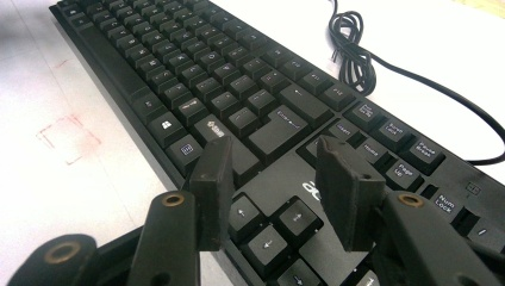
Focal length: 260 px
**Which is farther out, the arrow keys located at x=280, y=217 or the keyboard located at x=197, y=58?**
The keyboard is the more distant one.

